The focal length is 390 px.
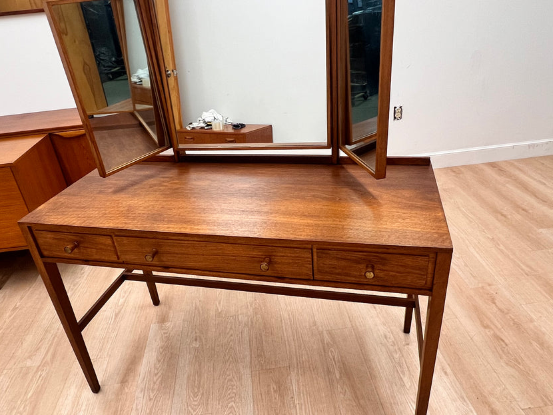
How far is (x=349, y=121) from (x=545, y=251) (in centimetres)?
153

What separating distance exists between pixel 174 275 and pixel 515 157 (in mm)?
2840

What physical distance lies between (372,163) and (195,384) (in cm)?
107

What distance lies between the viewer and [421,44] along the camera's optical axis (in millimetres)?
2742

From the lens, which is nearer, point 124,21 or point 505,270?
point 124,21

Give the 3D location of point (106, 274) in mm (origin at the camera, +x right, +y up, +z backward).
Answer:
(-957, -379, -2172)

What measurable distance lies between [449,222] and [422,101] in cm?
104

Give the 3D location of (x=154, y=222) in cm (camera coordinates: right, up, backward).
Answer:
(-34, -4, -107)

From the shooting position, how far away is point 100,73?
4.02ft

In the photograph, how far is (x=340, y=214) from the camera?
1.04 meters

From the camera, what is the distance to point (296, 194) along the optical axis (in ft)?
3.81

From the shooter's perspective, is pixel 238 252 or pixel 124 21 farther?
pixel 124 21

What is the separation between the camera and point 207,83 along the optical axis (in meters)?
1.39

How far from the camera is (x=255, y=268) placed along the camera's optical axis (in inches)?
40.9

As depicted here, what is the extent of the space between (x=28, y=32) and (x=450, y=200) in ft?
9.38

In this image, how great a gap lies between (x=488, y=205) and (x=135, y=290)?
223 centimetres

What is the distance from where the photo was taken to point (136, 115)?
4.40 feet

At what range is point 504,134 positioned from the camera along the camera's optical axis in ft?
10.2

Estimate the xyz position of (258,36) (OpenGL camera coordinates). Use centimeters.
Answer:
(-6, 59, -132)

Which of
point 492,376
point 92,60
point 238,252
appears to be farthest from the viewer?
point 492,376

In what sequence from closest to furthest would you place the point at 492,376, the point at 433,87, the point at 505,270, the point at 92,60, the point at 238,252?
the point at 238,252
the point at 92,60
the point at 492,376
the point at 505,270
the point at 433,87

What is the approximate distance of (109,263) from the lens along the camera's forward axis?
3.77 ft

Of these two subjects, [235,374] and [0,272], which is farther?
[0,272]
